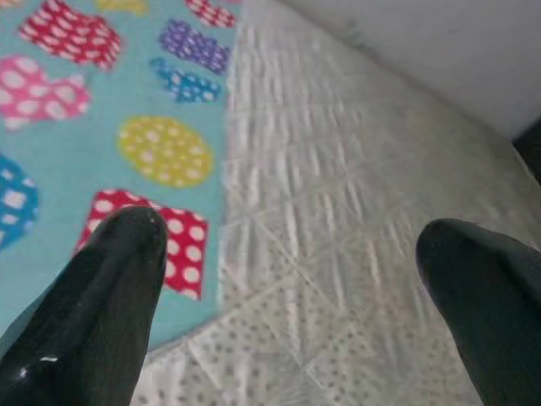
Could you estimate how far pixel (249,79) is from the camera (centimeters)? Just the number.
82.0
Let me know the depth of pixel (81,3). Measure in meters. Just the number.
0.671
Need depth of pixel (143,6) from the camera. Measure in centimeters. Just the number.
77.2
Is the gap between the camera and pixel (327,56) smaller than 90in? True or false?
True
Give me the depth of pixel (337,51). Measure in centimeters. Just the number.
123.1
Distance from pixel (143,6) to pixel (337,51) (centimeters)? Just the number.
63.8
